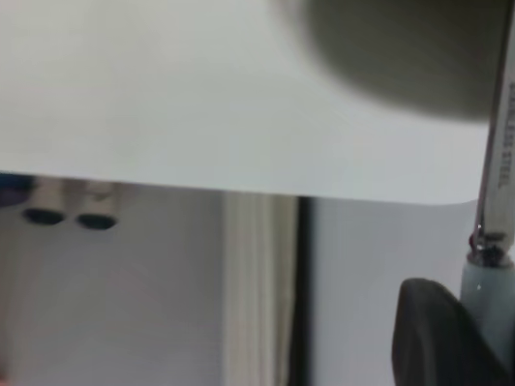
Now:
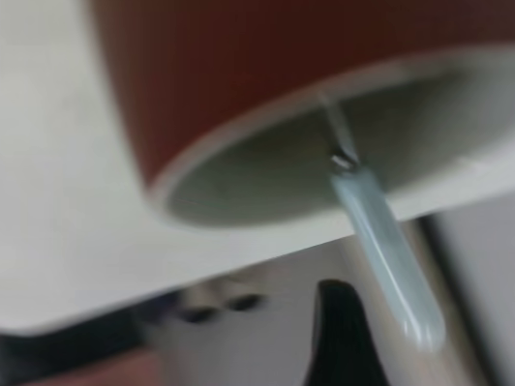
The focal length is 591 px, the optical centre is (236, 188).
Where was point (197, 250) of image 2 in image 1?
[100, 143]
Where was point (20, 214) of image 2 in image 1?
out of view
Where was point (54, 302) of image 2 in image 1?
out of view
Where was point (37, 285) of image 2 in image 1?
out of view
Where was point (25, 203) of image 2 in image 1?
out of view
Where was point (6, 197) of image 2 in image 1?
out of view
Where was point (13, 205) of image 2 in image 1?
out of view
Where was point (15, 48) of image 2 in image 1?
out of view
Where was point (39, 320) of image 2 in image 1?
out of view
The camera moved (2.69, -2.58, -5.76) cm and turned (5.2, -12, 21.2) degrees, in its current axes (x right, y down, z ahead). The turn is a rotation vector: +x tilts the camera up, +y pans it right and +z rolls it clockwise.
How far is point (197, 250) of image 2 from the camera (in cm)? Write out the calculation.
In image 1: (100, 143)
Lens distortion: small
Corrected for the turn = (100, 143) rotated by (-5.2, 12, -21.2) degrees = (226, 225)
Shift in x = 226 - 197 = 29 px
Pixels from centre = 226 - 236 = -10 px
Depth = (focal length * move right - pixels from centre * move ahead) / shift = (591 * 2.69 - (-10) * (-5.76)) / 29 = (1589.79 - 57.6) / 29 = 1532.19 / 29 = 52.8 cm
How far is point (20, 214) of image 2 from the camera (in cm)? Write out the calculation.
In image 1: out of view, so can't triangulate
Depth by eye ≈ 34.6 cm
